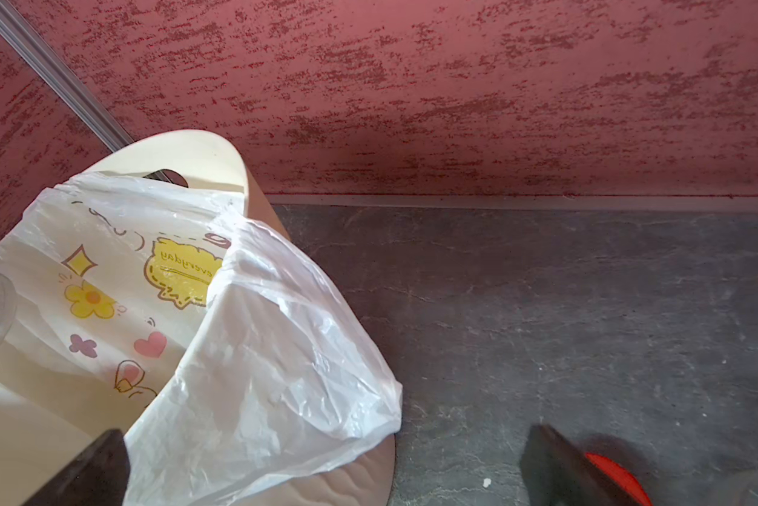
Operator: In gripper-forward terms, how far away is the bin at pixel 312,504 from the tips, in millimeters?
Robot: 91 millimeters
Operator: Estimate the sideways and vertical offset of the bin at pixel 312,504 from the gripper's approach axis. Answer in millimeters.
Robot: left: 7 millimeters, then down: 170 millimeters
